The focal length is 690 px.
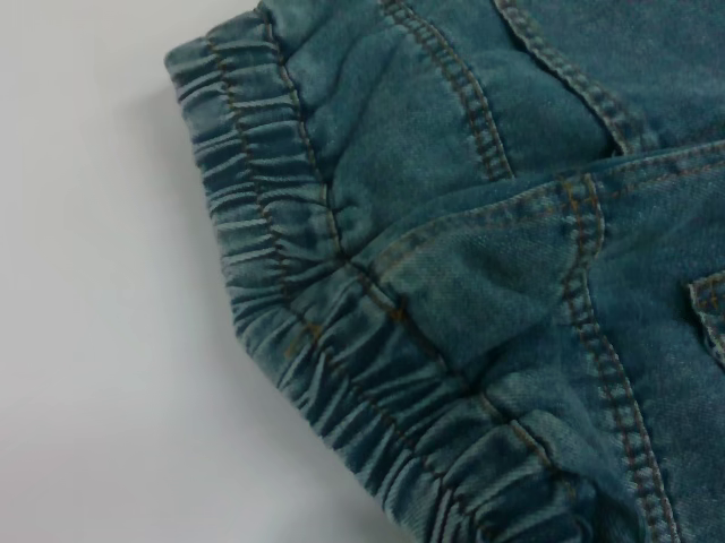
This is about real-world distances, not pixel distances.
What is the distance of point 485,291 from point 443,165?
4.6 centimetres

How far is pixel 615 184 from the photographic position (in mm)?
219

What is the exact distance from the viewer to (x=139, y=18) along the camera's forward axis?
295 mm

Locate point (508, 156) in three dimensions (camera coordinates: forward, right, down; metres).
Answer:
(0.229, 0.051, -0.039)

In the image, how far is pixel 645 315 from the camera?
21.7 cm

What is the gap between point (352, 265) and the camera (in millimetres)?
222

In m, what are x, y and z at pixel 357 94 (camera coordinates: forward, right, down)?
(0.241, 0.001, -0.063)

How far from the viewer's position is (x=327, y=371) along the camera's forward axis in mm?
210

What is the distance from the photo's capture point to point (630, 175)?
22.1cm

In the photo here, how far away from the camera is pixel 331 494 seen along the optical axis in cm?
21.6

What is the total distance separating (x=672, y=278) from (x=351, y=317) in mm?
102

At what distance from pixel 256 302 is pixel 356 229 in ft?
0.134

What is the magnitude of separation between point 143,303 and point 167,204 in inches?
1.59

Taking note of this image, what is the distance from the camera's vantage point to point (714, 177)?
0.728 feet

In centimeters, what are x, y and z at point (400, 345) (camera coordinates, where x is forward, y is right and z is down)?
(20.8, 1.4, 2.1)

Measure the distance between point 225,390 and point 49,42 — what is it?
0.173m

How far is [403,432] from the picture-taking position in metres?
0.203
